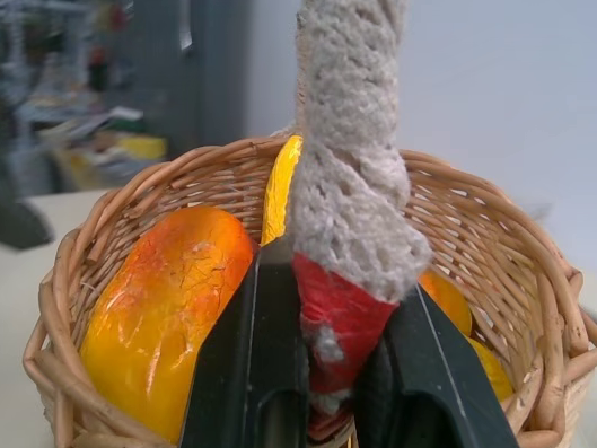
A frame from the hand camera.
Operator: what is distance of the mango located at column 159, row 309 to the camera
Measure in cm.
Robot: Roughly 14.3 cm from the viewpoint.
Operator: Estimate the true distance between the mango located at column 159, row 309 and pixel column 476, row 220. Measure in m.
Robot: My estimate is 0.165 m.
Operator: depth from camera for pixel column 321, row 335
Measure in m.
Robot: The depth is 0.061 m.
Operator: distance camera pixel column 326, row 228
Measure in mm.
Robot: Somewhere near 61 mm.
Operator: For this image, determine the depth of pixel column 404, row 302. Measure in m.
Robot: Approximately 0.068 m.
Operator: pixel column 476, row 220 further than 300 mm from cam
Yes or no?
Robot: No
